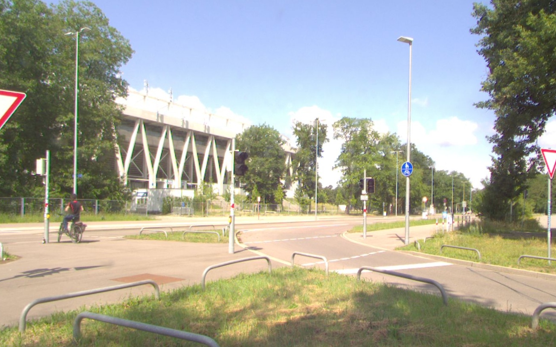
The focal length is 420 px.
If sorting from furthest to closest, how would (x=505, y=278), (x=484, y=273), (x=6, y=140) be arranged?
(x=6, y=140), (x=484, y=273), (x=505, y=278)

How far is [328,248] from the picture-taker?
53.0 feet

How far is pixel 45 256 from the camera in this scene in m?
11.8

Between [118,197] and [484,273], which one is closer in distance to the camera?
[484,273]

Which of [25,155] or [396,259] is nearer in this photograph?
[396,259]

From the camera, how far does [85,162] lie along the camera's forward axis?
154ft

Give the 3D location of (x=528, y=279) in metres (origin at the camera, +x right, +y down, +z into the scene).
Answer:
(5.84, 2.36, 9.14)

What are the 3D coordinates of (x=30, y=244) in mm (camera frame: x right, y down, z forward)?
(-8731, 2478, 15668)

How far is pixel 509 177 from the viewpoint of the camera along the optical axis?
29847 millimetres

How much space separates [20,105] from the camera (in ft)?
26.4

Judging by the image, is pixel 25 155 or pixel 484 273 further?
pixel 25 155

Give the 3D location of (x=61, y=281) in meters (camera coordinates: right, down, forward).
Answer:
(-4.18, 2.03, 8.46)

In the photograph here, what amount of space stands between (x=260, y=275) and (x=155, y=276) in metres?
2.28

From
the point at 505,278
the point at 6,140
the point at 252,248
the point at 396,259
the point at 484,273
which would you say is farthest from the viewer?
the point at 6,140

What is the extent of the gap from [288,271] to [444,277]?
11.7ft

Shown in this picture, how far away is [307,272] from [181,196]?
5918 centimetres

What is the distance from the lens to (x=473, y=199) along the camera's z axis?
112ft

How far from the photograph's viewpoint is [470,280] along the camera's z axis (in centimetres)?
862

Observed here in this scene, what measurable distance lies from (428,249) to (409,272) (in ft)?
18.4

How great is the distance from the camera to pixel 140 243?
16.7m

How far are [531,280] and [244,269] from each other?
6.60 metres

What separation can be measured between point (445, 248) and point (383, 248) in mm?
2442

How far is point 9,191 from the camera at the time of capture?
136 feet
